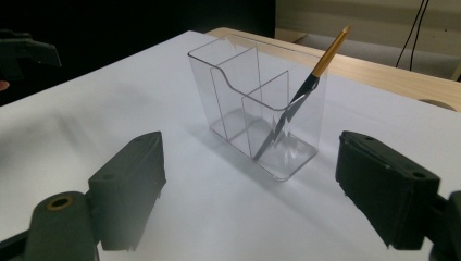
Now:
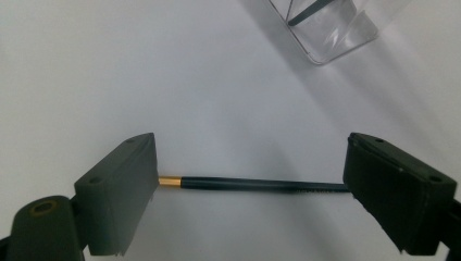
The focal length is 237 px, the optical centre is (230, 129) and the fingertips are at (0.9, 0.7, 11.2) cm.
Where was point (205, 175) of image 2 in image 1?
out of view
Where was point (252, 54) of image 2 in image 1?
[233, 186]
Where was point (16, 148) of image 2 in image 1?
out of view
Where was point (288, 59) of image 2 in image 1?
[260, 182]
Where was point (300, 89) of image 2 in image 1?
[276, 202]
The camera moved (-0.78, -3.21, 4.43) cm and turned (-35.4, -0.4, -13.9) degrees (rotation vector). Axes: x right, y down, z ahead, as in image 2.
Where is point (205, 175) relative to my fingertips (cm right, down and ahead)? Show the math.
In image 1: out of view, so can't triangulate
Depth by eye ~ 15.4 cm
Right of the camera = (x - centre x) * depth / focal length = (205 - 230) * 15.4 / 237 = -1.6 cm
Down from the camera = (y - centre y) * depth / focal length = (175 - 129) * 15.4 / 237 = 3.0 cm
Offset = (right, down, depth) - fingertips = (-1.6, 3.0, 15.4) - (0.9, 0.7, 11.2) = (-2.5, 2.3, 4.2) cm
Is that point where the fingertips would close? no
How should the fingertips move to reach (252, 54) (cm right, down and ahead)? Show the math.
In image 1: (233, 186)
Lens distortion: small
With the camera's turn undone = (233, 186) rotated by (35.4, 0.4, 13.9) degrees = (239, 35)
Shift in y = 35 - 54 = -19 px
Pixels from centre = 35 - 129 = -94 px
Depth = (focal length * move down - pixels from centre * move ahead) / shift = (237 * (-3.21) - (-94) * 4.43) / (-19) = (-760.77 - (-416.42)) / (-19) = -344.35 / (-19) = 18.1 cm
Right of the camera = (x - centre x) * depth / focal length = (252 - 230) * 18.1 / 237 = 1.7 cm
Down from the camera = (y - centre y) * depth / focal length = (54 - 129) * 18.1 / 237 = -5.7 cm
Offset = (right, down, depth) - fingertips = (1.7, -5.7, 18.1) - (0.9, 0.7, 11.2) = (0.8, -6.4, 6.9) cm
Is that point where the fingertips would close? no
